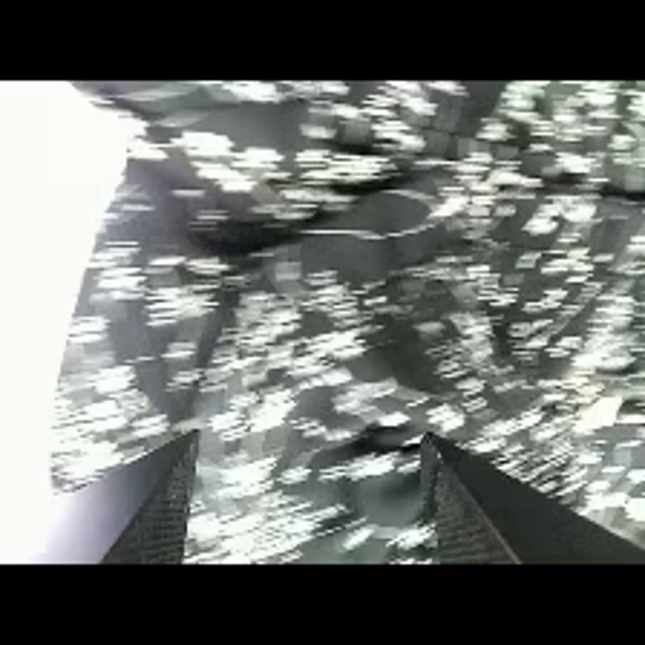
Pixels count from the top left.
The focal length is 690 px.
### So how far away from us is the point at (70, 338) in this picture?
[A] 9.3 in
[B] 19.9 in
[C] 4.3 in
[A]

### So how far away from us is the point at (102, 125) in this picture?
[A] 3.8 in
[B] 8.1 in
[B]

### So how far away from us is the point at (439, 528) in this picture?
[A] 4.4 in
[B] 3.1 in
[A]

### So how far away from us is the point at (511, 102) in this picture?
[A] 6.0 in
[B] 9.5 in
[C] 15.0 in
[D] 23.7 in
[B]

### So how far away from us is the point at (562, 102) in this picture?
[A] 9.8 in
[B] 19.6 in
[A]

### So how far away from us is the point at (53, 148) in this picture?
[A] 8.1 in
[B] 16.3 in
[A]

